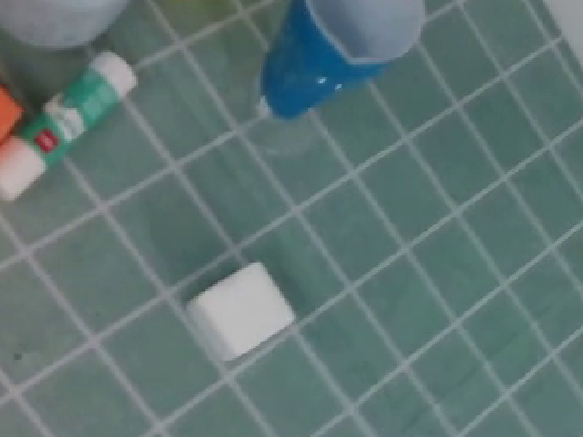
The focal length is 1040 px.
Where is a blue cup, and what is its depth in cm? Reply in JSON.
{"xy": [355, 19], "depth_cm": 47.0}
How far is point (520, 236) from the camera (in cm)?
60.5
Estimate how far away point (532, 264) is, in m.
0.61
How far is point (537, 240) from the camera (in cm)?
61.0
